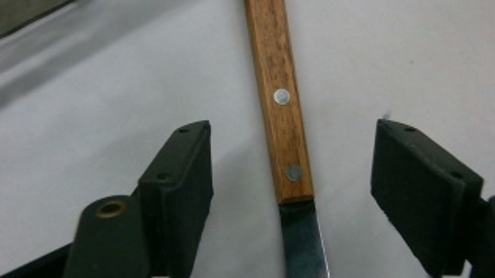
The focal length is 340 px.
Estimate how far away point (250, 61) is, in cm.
13.7
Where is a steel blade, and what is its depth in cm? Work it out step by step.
Pixel: (305, 255)
Endpoints: (284, 259), (324, 254)
Span in pixels = sqrt((324 - 284)**2 + (259 - 254)**2) = 40 px
True span ~ 1.4 cm
Depth = focal length * true span / span in pixels = 340 * 1.4 / 40 = 11.9 cm
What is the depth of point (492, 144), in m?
0.136
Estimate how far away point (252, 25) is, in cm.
13.0
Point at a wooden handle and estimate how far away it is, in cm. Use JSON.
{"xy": [275, 75], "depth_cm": 12.5}
